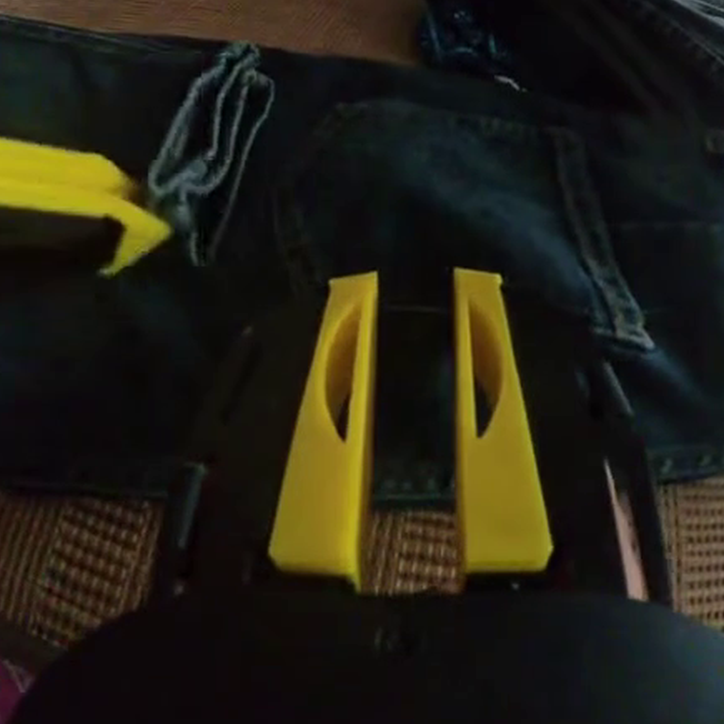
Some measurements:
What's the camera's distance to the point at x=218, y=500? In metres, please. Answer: Around 0.074 m
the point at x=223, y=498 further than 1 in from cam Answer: Yes
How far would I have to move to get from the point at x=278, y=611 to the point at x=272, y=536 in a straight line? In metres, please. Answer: Around 0.015 m
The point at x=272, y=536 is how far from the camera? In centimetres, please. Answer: Around 6.9 cm
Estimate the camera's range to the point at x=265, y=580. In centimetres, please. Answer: Around 6.5 cm
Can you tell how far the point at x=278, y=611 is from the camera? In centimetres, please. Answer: Around 5.5 cm
